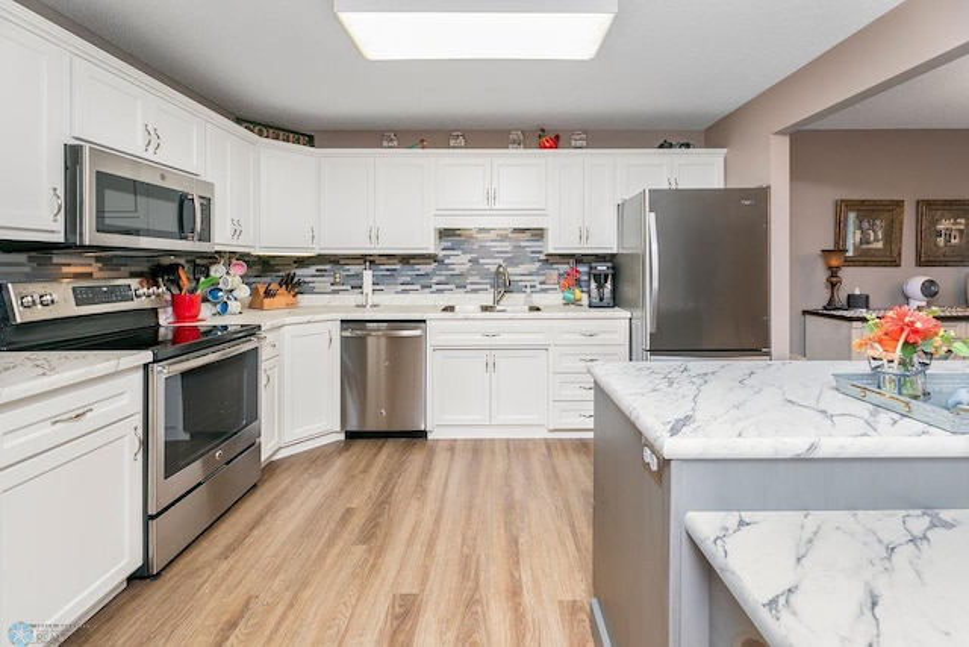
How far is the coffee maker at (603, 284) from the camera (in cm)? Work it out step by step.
Edges: (601, 261), (601, 307)
True size ≈ 36.9 cm
Size in the image = 307 - 261 = 46 px
Focal length ≈ 520 px
Distance = focal length · true size / size in the image = 520 · 36.9 / 46 = 417.1 cm
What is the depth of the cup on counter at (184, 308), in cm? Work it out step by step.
Edges: (186, 293), (186, 322)
True size ≈ 17.9 cm
Size in the image = 322 - 293 = 29 px
Distance = focal length · true size / size in the image = 520 · 17.9 / 29 = 321.0 cm
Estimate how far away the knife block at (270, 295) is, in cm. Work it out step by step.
Edges: (250, 297), (297, 297)
True size ≈ 36.0 cm
Size in the image = 297 - 250 = 47 px
Distance = focal length · true size / size in the image = 520 · 36.0 / 47 = 398.3 cm
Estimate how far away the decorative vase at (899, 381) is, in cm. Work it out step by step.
Edges: (868, 363), (930, 363)
True size ≈ 15.2 cm
Size in the image = 930 - 868 = 62 px
Distance = focal length · true size / size in the image = 520 · 15.2 / 62 = 127.5 cm
